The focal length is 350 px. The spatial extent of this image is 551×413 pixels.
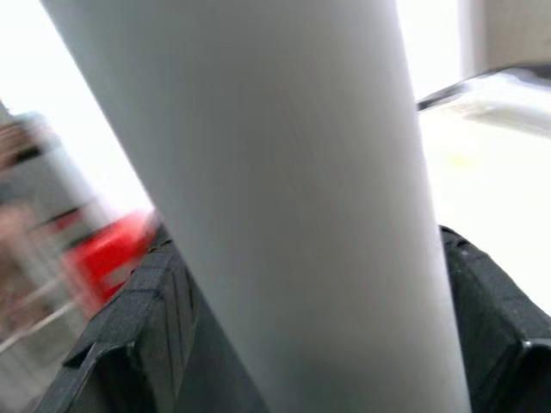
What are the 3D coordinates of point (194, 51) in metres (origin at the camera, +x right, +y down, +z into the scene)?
(-0.008, -0.016, 0.036)

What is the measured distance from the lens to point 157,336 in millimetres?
64

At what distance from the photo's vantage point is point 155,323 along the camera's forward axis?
0.063 m

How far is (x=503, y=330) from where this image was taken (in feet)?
0.200

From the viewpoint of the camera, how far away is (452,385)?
61mm

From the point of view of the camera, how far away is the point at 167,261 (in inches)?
2.96

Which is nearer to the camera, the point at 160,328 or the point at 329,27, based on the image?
the point at 329,27

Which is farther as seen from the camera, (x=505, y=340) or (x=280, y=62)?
(x=505, y=340)

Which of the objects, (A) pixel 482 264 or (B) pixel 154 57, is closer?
(B) pixel 154 57

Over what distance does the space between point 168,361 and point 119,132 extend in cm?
4.4

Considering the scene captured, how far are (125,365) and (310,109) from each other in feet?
0.164

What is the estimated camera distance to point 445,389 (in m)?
0.060

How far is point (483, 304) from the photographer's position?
0.066 metres

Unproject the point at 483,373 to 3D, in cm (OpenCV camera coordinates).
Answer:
(3.8, 3.1, 6.5)

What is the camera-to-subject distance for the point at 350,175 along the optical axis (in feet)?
0.138

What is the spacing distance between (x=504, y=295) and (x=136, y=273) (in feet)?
0.232

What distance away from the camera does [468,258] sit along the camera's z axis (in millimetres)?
75

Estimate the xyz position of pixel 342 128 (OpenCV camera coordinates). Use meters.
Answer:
(0.008, -0.009, 0.040)
